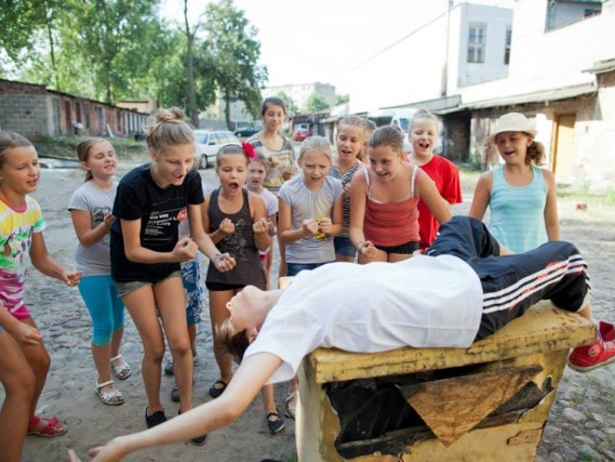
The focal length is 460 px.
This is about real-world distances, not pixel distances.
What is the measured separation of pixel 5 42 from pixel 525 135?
35.8 m

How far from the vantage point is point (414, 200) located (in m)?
3.12

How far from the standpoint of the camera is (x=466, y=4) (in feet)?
80.7

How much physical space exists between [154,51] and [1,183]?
3889 centimetres

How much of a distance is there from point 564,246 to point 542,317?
0.40m

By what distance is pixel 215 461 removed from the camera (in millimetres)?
2543

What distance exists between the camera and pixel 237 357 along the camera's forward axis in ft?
7.00

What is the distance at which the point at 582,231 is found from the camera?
27.4ft

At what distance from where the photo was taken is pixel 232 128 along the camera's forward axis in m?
51.9

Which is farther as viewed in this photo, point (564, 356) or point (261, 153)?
point (261, 153)

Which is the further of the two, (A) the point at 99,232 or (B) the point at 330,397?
(A) the point at 99,232

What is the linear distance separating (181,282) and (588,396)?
2.82 meters

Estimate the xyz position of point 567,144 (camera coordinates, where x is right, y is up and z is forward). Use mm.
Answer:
(8109, 2692, 14237)

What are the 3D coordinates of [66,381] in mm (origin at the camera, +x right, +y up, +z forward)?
(-1744, -1087, 3341)

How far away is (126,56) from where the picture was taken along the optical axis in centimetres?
3602

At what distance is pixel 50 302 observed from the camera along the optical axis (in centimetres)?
486

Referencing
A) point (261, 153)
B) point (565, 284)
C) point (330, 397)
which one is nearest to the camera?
point (330, 397)

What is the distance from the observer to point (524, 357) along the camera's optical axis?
2.00 metres

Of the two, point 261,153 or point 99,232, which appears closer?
point 99,232

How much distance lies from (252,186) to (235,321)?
1580 millimetres

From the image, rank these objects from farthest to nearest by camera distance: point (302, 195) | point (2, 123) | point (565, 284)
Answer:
point (2, 123) > point (302, 195) > point (565, 284)

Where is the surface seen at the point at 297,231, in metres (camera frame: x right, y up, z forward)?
(-0.06, 0.00, 3.07)

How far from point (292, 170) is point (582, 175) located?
39.6 ft
